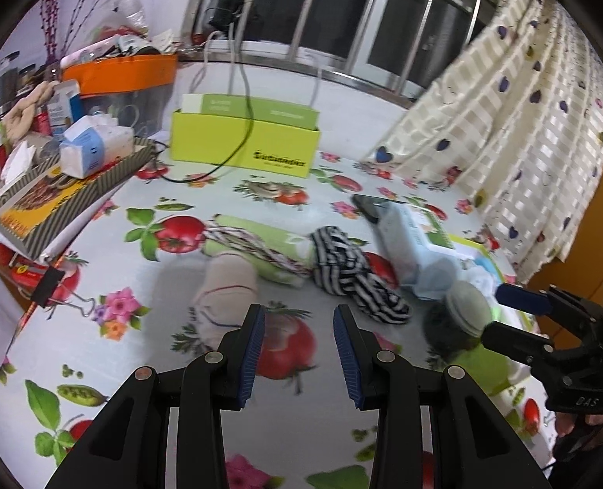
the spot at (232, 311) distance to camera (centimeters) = 15.7
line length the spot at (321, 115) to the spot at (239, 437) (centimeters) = 62.1
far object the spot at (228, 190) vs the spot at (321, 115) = spot at (321, 115)
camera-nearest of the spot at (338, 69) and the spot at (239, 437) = spot at (239, 437)
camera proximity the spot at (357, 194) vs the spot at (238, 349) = spot at (238, 349)
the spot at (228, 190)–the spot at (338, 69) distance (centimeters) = 43.0
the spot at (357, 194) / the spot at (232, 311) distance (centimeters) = 37.4
